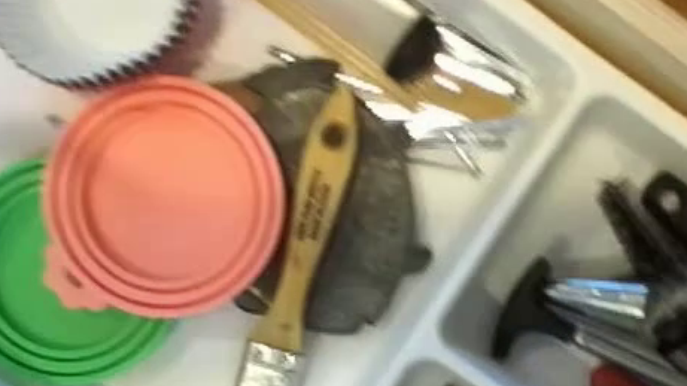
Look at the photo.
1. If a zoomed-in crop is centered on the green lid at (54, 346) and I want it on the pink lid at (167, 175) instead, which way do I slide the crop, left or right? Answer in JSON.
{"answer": "right"}
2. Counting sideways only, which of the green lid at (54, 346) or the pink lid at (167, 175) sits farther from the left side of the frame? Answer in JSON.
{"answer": "the pink lid"}
